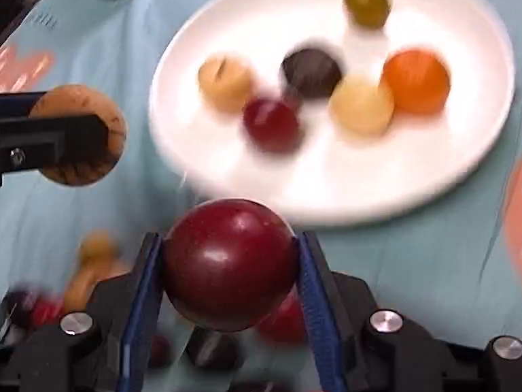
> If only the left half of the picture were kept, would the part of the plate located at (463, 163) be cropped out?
yes
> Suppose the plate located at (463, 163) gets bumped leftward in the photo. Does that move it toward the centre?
yes
